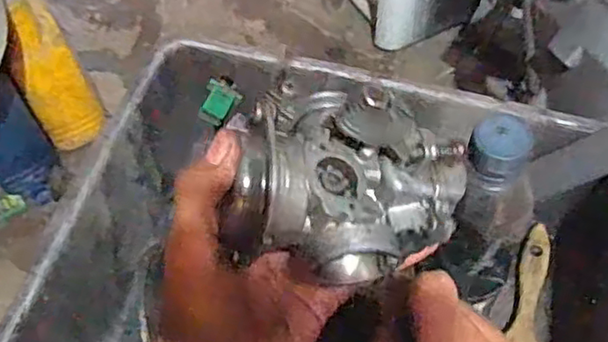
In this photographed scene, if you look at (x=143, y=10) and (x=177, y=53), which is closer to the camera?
(x=177, y=53)

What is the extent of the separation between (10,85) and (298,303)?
74.3cm

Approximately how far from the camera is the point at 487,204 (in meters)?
0.346

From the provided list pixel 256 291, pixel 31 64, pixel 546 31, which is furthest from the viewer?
pixel 31 64

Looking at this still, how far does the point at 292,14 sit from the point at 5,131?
54.8 centimetres

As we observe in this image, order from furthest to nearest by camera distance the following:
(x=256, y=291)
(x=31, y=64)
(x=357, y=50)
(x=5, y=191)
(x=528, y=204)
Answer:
(x=357, y=50), (x=5, y=191), (x=31, y=64), (x=528, y=204), (x=256, y=291)

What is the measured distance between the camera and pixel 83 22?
3.969 feet

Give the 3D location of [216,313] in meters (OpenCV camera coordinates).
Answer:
(-0.038, 0.063, 0.279)

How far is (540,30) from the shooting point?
70.5cm

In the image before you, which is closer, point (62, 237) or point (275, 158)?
point (275, 158)

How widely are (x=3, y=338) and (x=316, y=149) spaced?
0.777ft

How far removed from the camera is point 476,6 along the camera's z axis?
1.115 meters

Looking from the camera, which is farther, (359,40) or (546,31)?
(359,40)

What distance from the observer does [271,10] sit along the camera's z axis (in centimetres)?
122.3

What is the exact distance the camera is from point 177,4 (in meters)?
1.229

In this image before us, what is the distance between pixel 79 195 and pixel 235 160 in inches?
8.62

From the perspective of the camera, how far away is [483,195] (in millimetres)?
343

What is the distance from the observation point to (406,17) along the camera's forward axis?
1111mm

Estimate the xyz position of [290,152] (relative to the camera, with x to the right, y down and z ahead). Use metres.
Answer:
(-0.006, -0.008, 0.267)

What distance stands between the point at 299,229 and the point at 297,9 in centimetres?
101.4

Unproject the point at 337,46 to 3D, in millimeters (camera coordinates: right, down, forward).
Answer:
(62, -224, 1161)

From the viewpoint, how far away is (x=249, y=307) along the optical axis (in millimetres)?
294

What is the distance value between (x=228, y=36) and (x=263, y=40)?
0.064 meters
